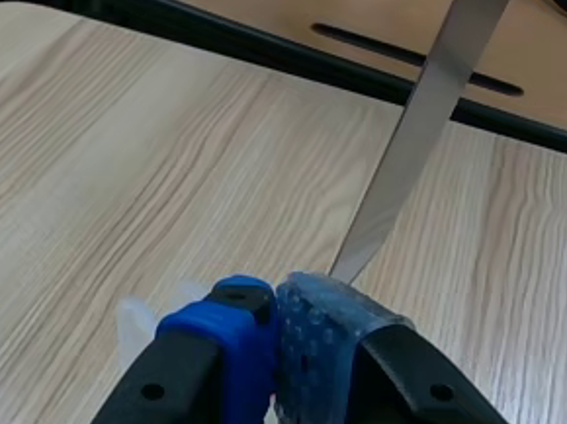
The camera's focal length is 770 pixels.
I'm wondering how far the point at (106, 315) is from the point at (374, 153). I need it in centimetres. Format: JSON
=> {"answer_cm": 23.3}
Estimate the true distance between the point at (165, 118) and the point at (42, 40). I need it in centimetres. Format: JSON
=> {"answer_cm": 13.9}
Please report the distance between the lens and the point at (106, 315). I need it in centimetres. Format: JSON
=> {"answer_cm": 36.9}
